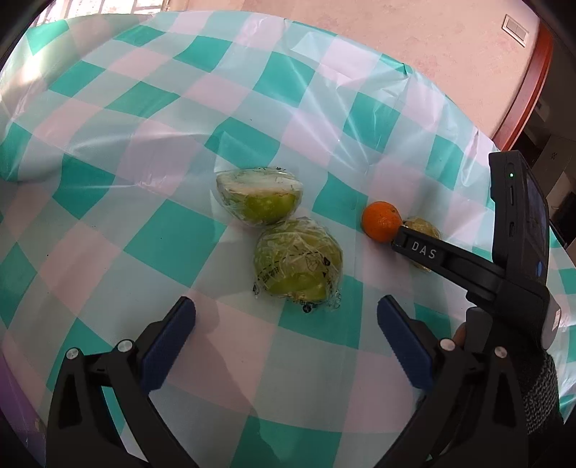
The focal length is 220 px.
In a horizontally flipped copy of this photo, which side of the yellow-green fruit at pixel (261, 195) would the orange at pixel (381, 216) be on: right or left?
left
If I tell a helper to swap the yellow-green fruit at pixel (261, 195) with the orange at pixel (381, 216), in which direction would they carry the orange at pixel (381, 216) across the image, right or left?
left
